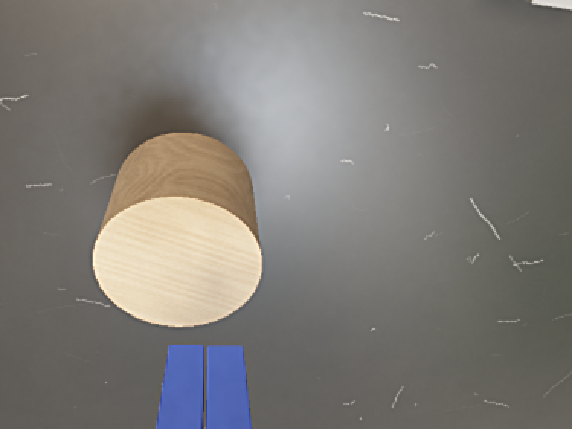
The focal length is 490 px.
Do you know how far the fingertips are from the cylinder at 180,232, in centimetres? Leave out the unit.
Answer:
4.7
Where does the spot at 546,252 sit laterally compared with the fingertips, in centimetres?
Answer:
14.7 to the right
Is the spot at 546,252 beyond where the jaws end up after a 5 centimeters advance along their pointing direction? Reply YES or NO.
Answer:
YES.
